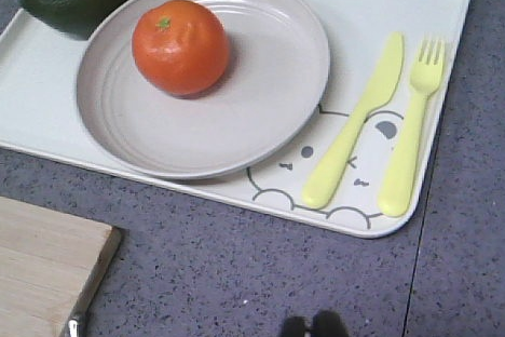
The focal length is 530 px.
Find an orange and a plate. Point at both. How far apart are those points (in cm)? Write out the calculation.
Orange: at (179, 43), depth: about 38.3 cm
Plate: at (214, 134), depth: about 41.5 cm
Gap in the image plane: about 6.3 cm
Depth gap = 41.5 - 38.3 = 3.2 cm
Straight-line distance = sqrt(gap in the image plane^2 + depth gap^2) = sqrt(6.3^2 + 3.2^2) = 7.1 cm
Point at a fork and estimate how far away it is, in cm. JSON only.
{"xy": [426, 69], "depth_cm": 42.0}
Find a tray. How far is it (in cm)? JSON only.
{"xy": [22, 110], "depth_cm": 43.9}
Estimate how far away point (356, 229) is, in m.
0.36
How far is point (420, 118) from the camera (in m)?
0.40
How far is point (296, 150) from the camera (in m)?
0.40
